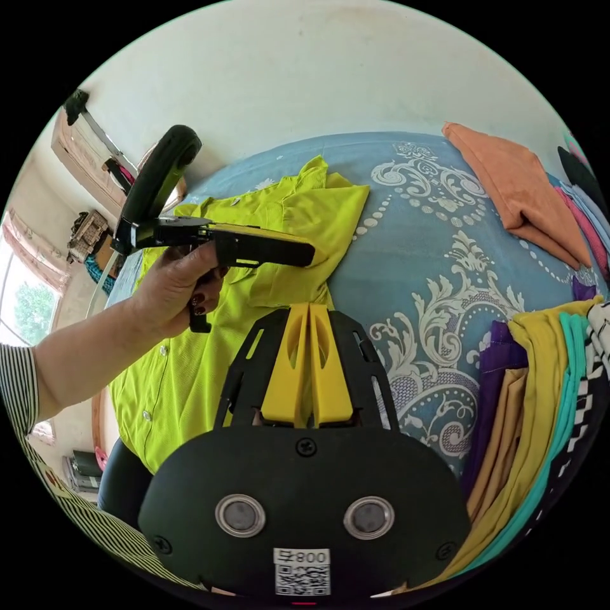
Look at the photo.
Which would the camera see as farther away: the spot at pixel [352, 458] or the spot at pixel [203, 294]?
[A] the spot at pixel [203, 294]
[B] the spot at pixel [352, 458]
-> A
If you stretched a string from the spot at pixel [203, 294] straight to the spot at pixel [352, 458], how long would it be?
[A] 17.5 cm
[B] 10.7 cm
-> A
